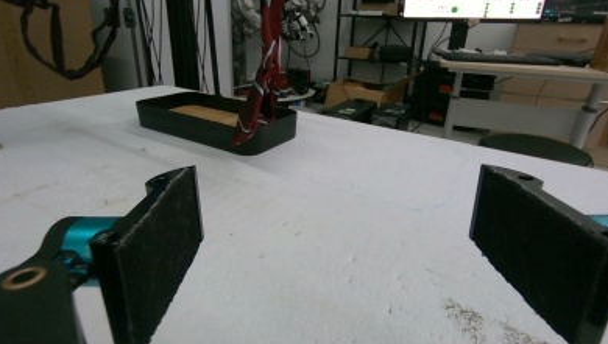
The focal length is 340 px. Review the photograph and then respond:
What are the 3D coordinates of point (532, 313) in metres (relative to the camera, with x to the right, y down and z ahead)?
(0.117, 0.073, 0.174)

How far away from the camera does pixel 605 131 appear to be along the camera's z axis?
194.9 cm

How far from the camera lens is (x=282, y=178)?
1.025 feet

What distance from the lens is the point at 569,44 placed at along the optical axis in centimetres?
201.2

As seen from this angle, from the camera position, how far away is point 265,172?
32.3 centimetres

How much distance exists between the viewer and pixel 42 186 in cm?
28.0

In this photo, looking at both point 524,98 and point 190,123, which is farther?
point 524,98

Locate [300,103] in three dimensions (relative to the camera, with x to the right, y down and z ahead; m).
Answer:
(-0.036, -0.633, 3.123)

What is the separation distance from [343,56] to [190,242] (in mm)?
3386

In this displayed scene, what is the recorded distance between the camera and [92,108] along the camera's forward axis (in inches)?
20.22

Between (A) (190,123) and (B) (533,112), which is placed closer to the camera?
(A) (190,123)

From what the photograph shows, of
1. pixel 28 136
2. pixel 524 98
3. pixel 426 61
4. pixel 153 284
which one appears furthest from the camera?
pixel 426 61

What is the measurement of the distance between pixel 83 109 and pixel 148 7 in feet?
3.368

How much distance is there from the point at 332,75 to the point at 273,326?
3.550 m

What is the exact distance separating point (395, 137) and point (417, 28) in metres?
3.041

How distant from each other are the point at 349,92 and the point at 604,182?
2.494 metres

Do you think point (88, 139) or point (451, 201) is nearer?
point (451, 201)

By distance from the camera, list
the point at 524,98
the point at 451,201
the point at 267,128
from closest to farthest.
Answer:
1. the point at 451,201
2. the point at 267,128
3. the point at 524,98

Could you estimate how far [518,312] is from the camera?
0.175 meters

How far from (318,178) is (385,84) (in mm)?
2776

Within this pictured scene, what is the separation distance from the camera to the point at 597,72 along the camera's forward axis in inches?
47.16

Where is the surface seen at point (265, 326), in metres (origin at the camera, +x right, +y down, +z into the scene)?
(-0.018, 0.074, 0.163)

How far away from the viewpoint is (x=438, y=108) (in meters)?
2.824
